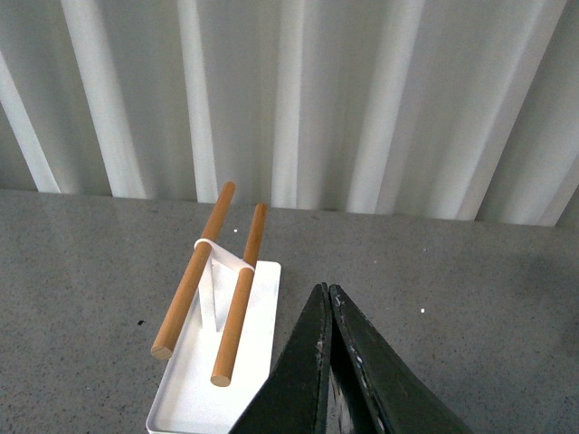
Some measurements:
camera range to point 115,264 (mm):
512
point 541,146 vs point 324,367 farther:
point 541,146
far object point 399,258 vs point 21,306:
point 399,258
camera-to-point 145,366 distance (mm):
380
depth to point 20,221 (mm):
582
